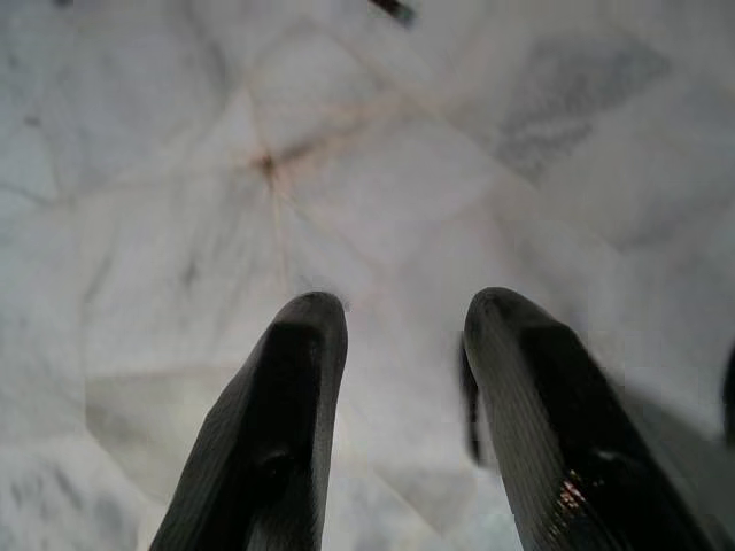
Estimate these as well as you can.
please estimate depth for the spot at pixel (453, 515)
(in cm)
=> 63.9 cm.
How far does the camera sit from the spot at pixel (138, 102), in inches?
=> Depth: 32.6 in.
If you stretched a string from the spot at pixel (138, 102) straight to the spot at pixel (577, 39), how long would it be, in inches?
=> Estimated: 29.6 in.
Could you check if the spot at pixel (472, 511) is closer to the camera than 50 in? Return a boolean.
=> true
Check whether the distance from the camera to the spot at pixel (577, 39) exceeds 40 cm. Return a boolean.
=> true
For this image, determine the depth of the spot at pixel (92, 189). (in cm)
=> I'd say 82.9 cm.
